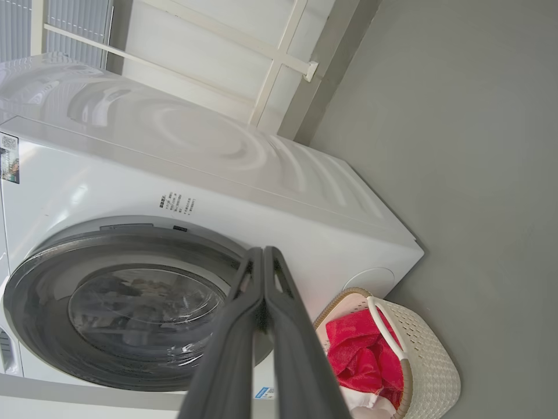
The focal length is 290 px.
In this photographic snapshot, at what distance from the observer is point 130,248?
397 mm

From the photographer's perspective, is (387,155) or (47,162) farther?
(387,155)

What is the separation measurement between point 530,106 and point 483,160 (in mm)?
101

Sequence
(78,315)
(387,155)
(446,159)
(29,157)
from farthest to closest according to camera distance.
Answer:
(387,155) → (446,159) → (78,315) → (29,157)

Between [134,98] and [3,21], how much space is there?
974 millimetres

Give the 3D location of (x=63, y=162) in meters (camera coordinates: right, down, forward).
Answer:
(-0.281, -0.063, 0.352)

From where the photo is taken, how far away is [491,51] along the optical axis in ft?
1.924

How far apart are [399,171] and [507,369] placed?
45.6cm

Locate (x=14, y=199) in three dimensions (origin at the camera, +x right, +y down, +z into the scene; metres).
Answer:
(-0.364, -0.016, 0.360)

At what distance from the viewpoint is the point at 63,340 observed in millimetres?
488

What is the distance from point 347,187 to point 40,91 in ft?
2.070

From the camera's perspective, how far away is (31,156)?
1.116 ft

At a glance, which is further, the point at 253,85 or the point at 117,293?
the point at 253,85

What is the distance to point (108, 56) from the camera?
115.3 centimetres

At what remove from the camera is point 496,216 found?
0.488 meters

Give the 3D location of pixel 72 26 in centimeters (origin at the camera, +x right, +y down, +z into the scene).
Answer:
(-80.2, -71.4, 107.4)

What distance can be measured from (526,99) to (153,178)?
60.4cm

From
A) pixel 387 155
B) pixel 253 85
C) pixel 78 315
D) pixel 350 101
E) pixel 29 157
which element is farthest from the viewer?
pixel 253 85

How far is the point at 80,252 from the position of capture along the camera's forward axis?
1.244 ft

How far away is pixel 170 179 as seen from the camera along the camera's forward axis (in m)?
0.394

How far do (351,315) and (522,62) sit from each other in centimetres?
53.3

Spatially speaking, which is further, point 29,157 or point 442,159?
point 442,159

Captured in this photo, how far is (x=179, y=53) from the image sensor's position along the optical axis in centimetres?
119.6
